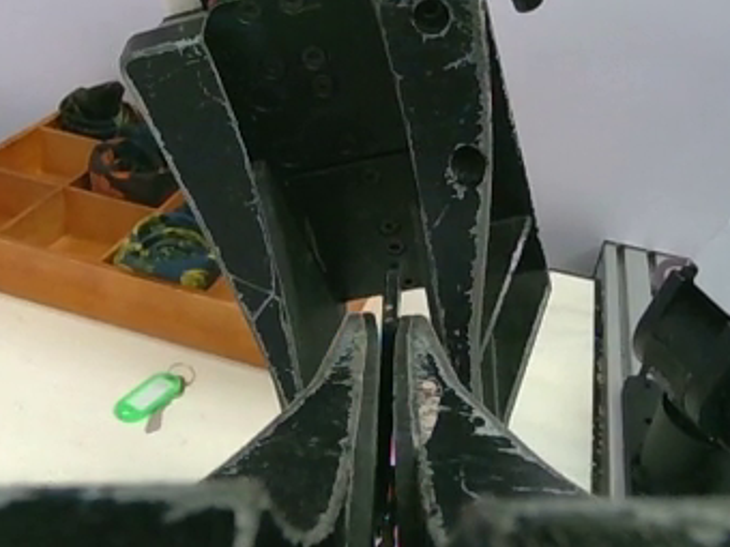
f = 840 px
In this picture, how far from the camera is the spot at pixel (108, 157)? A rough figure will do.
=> 702 mm
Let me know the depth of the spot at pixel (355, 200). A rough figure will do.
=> 210 mm
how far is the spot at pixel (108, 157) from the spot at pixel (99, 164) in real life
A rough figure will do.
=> 14 mm
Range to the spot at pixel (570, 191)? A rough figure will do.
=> 784 mm
